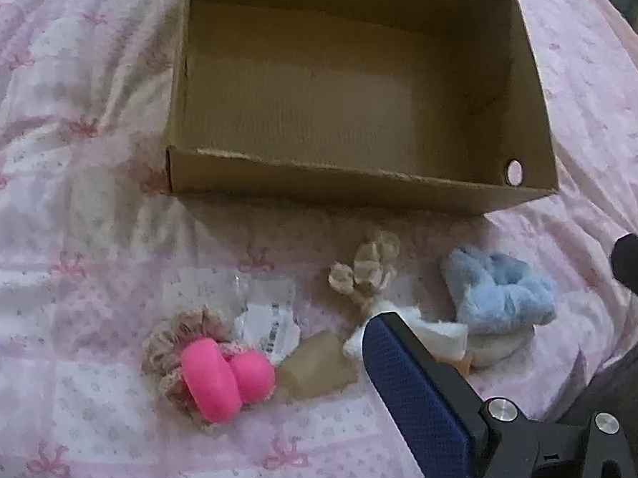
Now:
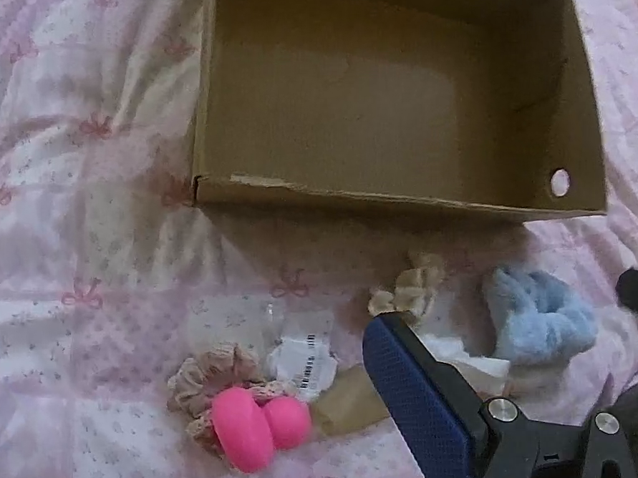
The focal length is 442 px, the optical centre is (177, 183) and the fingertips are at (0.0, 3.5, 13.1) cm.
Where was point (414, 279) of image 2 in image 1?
[371, 253]
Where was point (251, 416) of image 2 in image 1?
[217, 367]
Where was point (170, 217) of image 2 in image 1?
[147, 202]
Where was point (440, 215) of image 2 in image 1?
[398, 205]
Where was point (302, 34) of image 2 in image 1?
[269, 45]
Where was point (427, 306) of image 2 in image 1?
[384, 278]
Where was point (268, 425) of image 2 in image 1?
[235, 378]
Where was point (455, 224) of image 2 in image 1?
[413, 213]
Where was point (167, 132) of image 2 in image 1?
[146, 130]
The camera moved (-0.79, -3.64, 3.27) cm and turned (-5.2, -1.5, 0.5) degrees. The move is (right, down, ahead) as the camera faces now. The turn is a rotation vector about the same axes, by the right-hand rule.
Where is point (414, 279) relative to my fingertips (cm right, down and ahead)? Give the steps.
Same point in image 1: (371, 253)
Lens distortion: too large to triangulate
Depth by eye ≈ 22.8 cm
Right of the camera ≈ 13.9 cm
Down from the camera ≈ 5.6 cm
From the fingertips = (right, down, depth) - fingertips = (13.9, 5.6, 22.8) - (0.0, 3.5, 13.1) = (13.9, 2.1, 9.7) cm
If I closed now, would that point be between the fingertips? no
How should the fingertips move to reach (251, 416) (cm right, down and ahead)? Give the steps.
Same point in image 1: (217, 367)
Lens distortion: too large to triangulate
Depth by eye ≈ 17.8 cm
Right of the camera ≈ 3.3 cm
Down from the camera ≈ 10.5 cm
From the fingertips = (right, down, depth) - fingertips = (3.3, 10.5, 17.8) - (0.0, 3.5, 13.1) = (3.3, 7.0, 4.7) cm
If I closed now, would that point be between the fingertips? no
